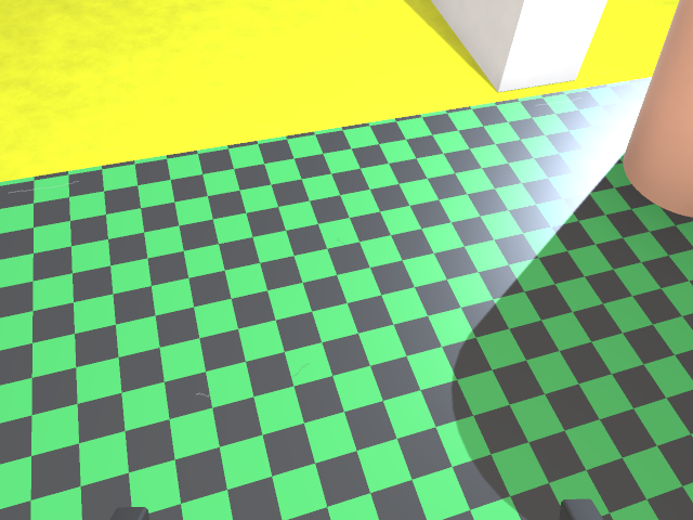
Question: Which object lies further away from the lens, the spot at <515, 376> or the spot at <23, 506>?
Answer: The spot at <515, 376>

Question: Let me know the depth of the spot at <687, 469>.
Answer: 165 millimeters

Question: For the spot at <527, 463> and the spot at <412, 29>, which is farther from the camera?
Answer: The spot at <412, 29>

